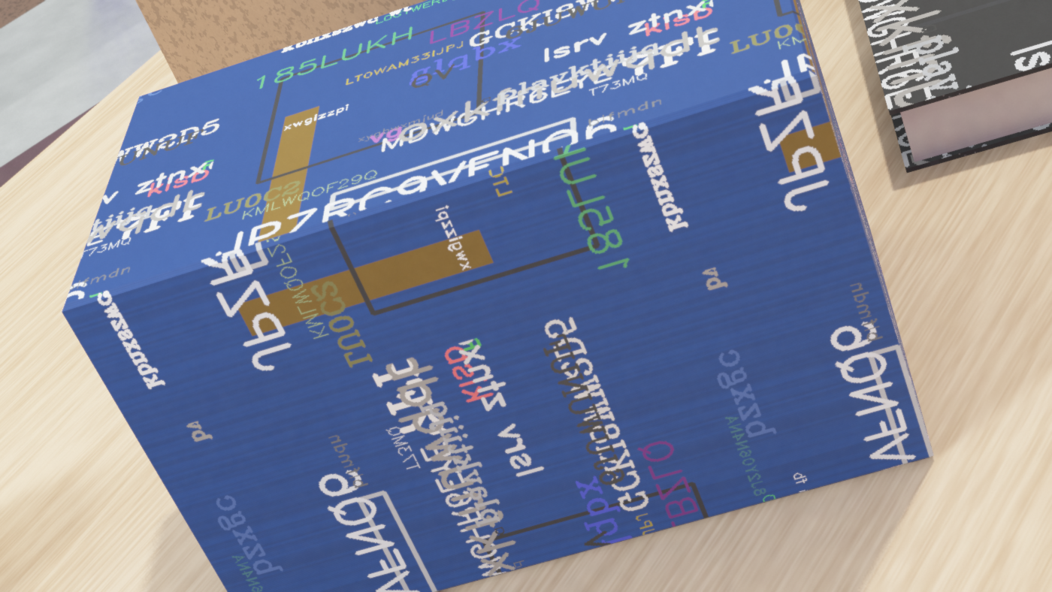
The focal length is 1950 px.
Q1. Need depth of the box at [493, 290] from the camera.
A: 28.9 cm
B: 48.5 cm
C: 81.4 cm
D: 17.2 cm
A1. A

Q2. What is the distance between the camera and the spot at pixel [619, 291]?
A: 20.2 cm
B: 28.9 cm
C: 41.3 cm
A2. B

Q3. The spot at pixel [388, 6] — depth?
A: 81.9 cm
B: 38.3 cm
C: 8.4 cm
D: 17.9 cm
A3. B

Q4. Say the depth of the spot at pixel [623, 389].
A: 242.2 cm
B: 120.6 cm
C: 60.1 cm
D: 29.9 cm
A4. D

